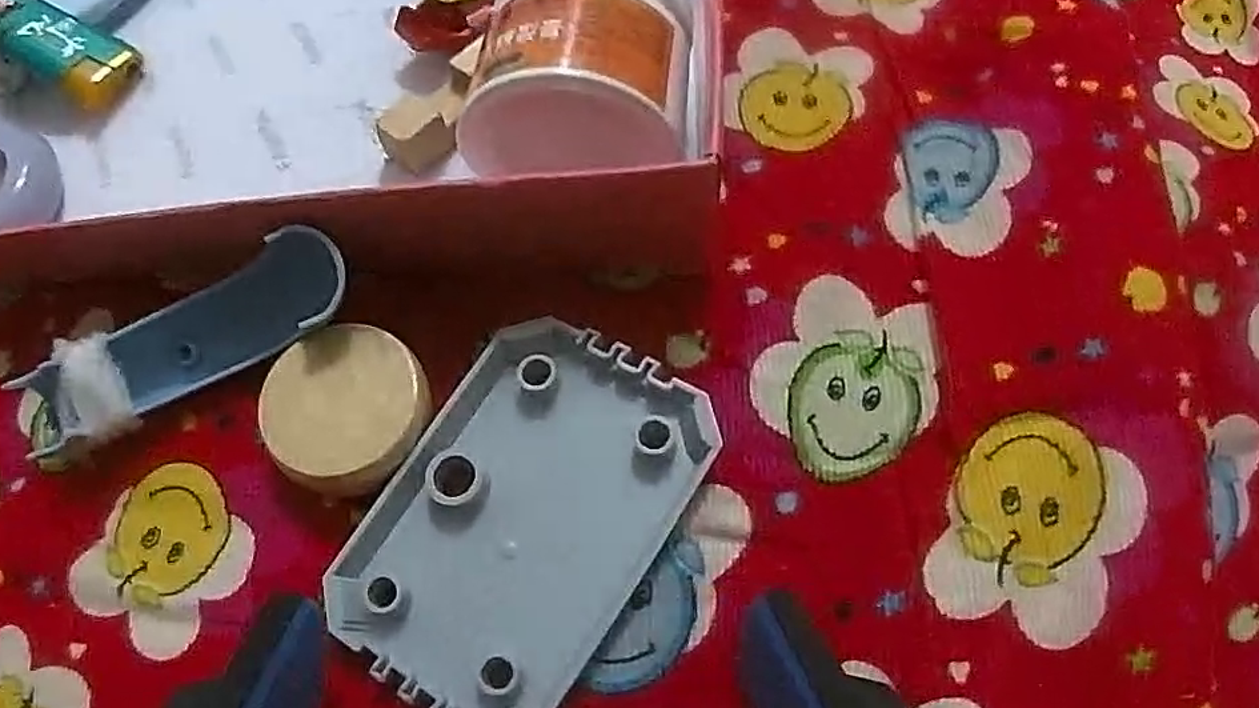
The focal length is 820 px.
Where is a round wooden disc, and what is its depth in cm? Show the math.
Position in the image: (345, 419)
Edge pixels: (280, 471), (406, 346)
Size in the image = √((406 - 280)² + (471 - 346)²) = 177 px
Real size ≈ 3.1 cm
Depth = focal length · real size / size in the image = 820 · 3.1 / 177 = 14.4 cm
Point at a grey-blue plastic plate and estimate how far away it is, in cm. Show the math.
Position in the image: (525, 532)
Edge pixels: (402, 699), (633, 353)
Size in the image = √((633 - 402)² + (699 - 353)²) = 416 px
Real size ≈ 6.9 cm
Depth = focal length · real size / size in the image = 820 · 6.9 / 416 = 13.6 cm
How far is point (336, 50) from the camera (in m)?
0.194
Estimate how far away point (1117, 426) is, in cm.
10.9
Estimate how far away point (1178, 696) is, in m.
0.091
